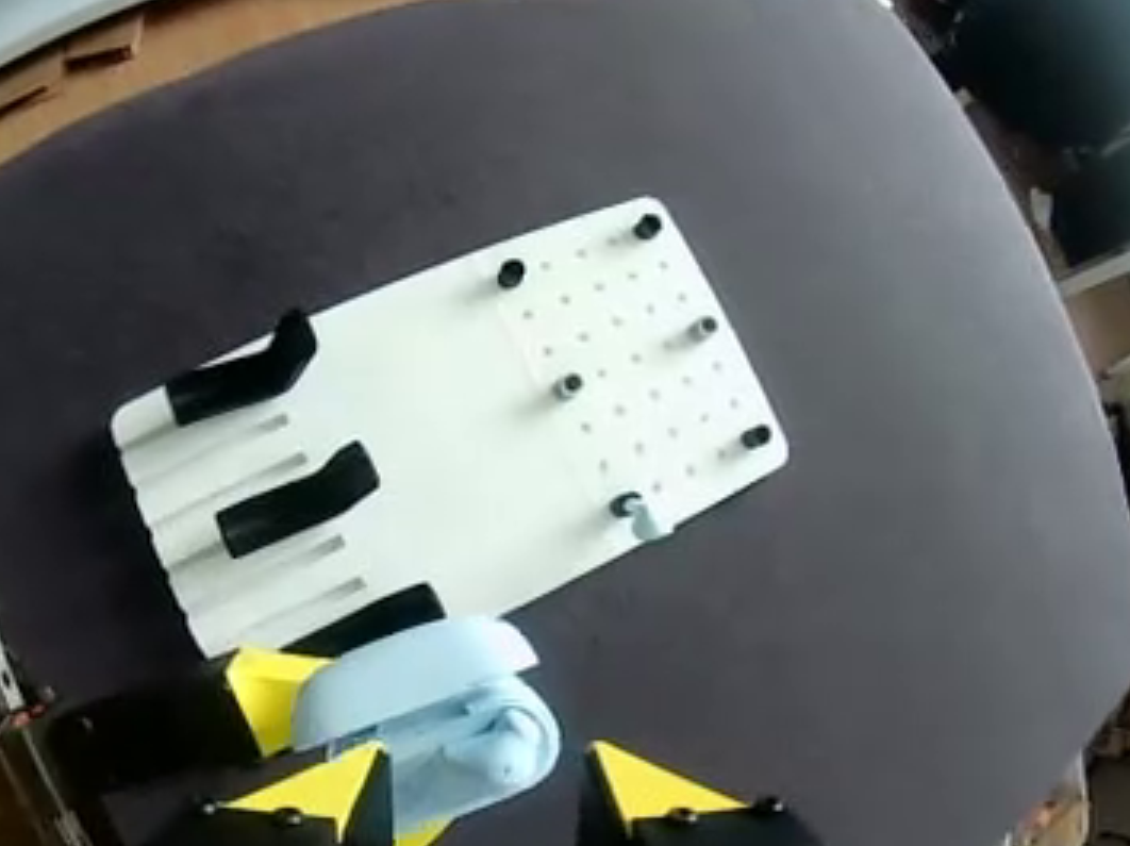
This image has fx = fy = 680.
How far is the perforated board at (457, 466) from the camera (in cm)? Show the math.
True size: about 15.8 cm
Opposite edges: (380, 291), (520, 606)
Apparent size = sqrt((520 - 380)^2 + (606 - 291)^2) = 345 px
Distance from the camera = focal length * true size / apparent size = 680 * 15.8 / 345 = 31.1 cm
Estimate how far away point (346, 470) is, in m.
0.257
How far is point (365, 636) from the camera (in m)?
0.258
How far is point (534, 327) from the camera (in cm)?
31.0
